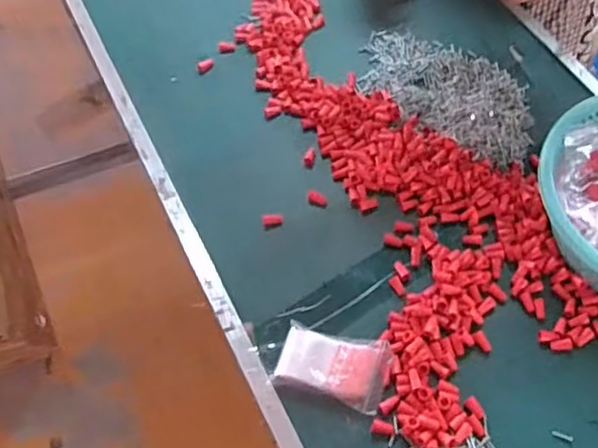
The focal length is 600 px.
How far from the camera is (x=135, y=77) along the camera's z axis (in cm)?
89.2

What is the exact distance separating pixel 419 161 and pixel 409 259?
13.1cm

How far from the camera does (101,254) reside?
64.73 inches

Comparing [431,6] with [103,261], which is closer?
[431,6]

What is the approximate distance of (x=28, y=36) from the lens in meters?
1.94

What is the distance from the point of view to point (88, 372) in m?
1.45

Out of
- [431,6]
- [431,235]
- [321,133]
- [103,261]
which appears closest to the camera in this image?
[431,235]

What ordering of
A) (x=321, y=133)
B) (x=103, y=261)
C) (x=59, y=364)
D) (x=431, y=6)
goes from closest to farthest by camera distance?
1. (x=321, y=133)
2. (x=431, y=6)
3. (x=59, y=364)
4. (x=103, y=261)

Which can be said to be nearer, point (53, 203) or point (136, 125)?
point (136, 125)

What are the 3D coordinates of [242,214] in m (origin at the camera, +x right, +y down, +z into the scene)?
(-0.062, -0.010, 0.751)

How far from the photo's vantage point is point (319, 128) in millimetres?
795

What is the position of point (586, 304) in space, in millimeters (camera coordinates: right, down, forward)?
(322, 90, 625)

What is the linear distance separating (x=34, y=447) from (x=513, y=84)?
1219 millimetres

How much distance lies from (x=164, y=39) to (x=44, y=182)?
870mm

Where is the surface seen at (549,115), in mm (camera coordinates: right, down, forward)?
(344, -150, 786)

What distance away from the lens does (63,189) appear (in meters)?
1.68

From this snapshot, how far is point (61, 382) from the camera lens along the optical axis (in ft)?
4.74

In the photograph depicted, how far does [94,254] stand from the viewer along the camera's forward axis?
5.392 ft

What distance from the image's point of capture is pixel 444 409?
577 millimetres

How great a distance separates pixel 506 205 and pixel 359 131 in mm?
213

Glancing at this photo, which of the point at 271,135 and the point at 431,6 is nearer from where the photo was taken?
the point at 271,135

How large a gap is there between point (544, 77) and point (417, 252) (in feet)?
1.17

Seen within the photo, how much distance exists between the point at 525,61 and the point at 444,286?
0.40 metres
